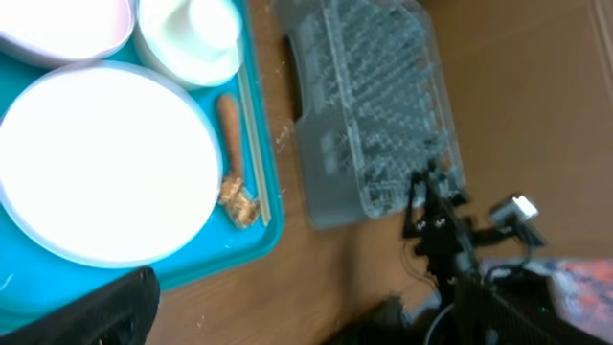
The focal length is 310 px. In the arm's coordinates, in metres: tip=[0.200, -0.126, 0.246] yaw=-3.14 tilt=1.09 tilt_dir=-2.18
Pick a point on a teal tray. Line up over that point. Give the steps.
Teal tray: pixel (45, 281)
Spot straight below the gripper: (75, 283)
Error right in the image ≈ -0.020 m
Error up in the image ≈ 0.001 m
Image right, in the arm's axes = (cos(yaw), sin(yaw)) = (cos(-3.14), sin(-3.14)) = (-1.000, -0.002)
Image up, in the arm's axes = (-sin(yaw), cos(yaw)) = (0.002, -1.000)
Move = error right × image right + error up × image up = -0.020 × (-1.000, -0.002) + 0.001 × (0.002, -1.000) = (0.020, -0.001) m
Goal = tip + move = (0.200, -0.126) + (0.020, -0.001) = (0.220, -0.127) m
Distance to move = √(0.020² + (-0.001)²) = 0.02002 m
Lined up before moving (within 0.02 m)? 0.02002 ≥ 0.02, so no
